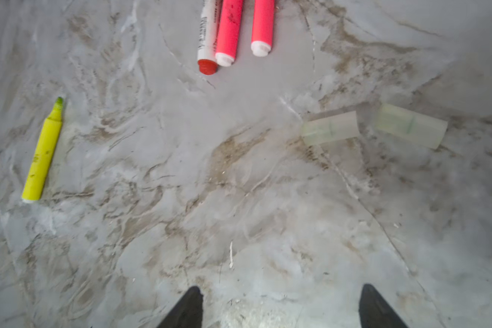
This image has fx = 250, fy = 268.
### If the yellow pen located at (53, 123) got shoved away from the pink pen located at (227, 37), would it move to the right from the camera's view?
no

### A time-of-flight sensor at the camera times light round trips. Which gives the shorter round trip: the yellow pen located at (53, 123) or the pink pen located at (227, 37)?
the pink pen

### Suppose the yellow pen located at (53, 123) stays put and the pink pen located at (227, 37) is blown toward it. Would the pink pen located at (227, 37) drift to the right in the photo?
no

